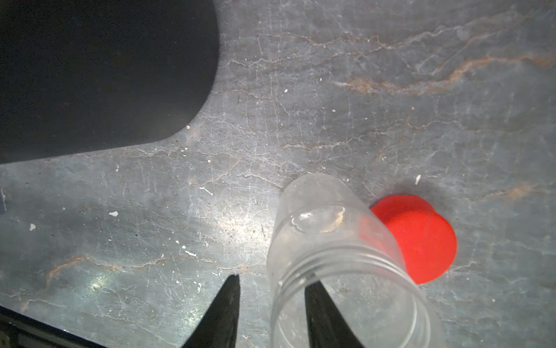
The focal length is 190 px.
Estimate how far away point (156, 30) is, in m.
0.100
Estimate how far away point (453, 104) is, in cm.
16.5
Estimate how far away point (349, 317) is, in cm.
14.2
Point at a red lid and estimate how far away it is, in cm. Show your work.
Location: (423, 233)
Edges: (398, 244), (443, 218)
Span in pixels = √((443 - 398)² + (244 - 218)²) = 52 px
True span ≈ 4.0 cm
Depth = focal length · true span / span in pixels = 190 · 4.0 / 52 = 14.6 cm
